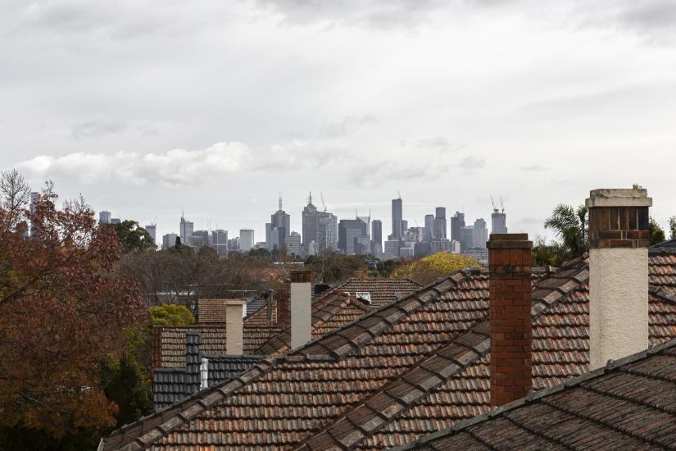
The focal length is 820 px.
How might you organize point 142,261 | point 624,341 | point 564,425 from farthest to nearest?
point 142,261
point 624,341
point 564,425

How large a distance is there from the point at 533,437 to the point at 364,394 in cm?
525

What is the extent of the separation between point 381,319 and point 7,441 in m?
18.3

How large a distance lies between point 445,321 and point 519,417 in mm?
5582

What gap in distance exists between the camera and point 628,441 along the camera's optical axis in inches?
175

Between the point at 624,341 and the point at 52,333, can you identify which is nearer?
the point at 624,341

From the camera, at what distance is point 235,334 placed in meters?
19.8

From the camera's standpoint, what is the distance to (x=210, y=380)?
51.6ft

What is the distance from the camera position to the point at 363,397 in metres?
10.2

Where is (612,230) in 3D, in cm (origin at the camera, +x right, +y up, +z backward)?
(244, -5, -729)

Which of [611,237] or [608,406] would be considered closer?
[608,406]

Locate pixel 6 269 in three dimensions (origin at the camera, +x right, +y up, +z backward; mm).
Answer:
(-9620, -1274, -23859)

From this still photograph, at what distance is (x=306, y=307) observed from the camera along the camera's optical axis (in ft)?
46.8

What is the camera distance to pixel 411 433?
880 centimetres

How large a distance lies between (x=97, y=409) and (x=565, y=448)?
772 inches

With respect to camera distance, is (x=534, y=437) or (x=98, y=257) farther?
(x=98, y=257)

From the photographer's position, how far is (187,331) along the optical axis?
22.2 m

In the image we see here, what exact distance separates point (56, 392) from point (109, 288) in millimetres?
3346

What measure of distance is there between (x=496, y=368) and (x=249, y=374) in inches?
153

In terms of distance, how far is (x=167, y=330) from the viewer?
23641 mm

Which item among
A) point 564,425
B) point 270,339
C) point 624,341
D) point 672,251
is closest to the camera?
point 564,425

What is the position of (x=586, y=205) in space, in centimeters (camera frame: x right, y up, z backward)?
(231, 19, -763)

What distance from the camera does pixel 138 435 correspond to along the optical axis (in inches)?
445
